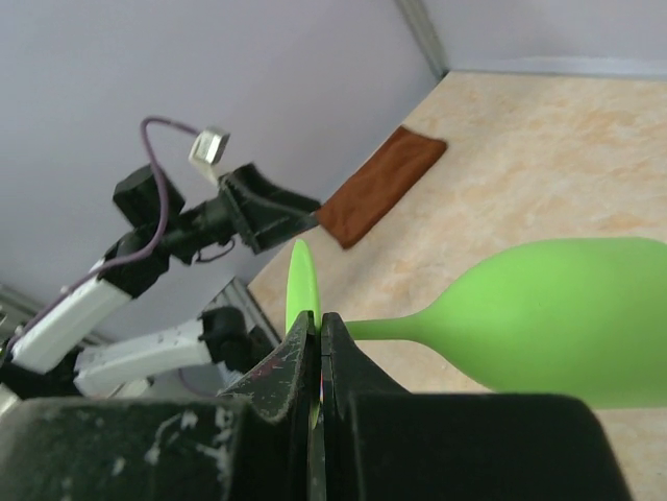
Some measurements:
please estimate depth for the spot at 359,179 Answer: Approx. 89.4 cm.
Say the depth of the spot at 563,194. Answer: Approx. 58.8 cm.
Nearer to camera: the spot at 634,344, or the spot at 475,190? Answer: The spot at 634,344.
